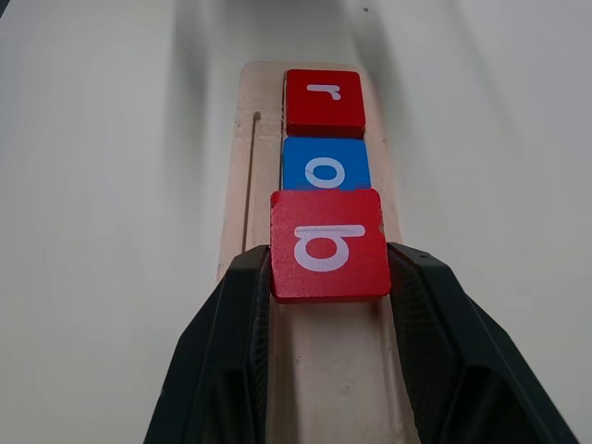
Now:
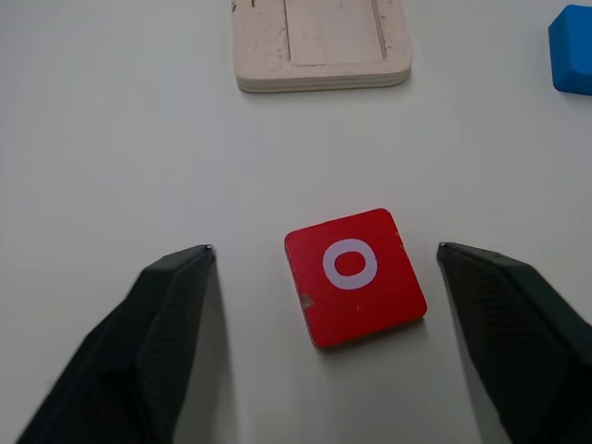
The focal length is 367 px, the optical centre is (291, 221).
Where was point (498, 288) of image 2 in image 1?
on the gripper
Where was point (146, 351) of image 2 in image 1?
on the gripper
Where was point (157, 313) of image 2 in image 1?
on the gripper
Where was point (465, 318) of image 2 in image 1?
on the gripper
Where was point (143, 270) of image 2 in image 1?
on the gripper
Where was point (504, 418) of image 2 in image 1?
on the gripper
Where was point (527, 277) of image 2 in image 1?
on the gripper
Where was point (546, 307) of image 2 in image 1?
on the gripper
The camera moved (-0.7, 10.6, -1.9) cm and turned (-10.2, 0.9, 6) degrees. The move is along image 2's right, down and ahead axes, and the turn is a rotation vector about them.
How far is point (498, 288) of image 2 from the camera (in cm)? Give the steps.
Same point in image 1: it moves with the camera, so can't triangulate
Depth ≈ 7.4 cm
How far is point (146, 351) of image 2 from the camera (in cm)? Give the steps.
Same point in image 1: it moves with the camera, so can't triangulate
Depth ≈ 6.0 cm
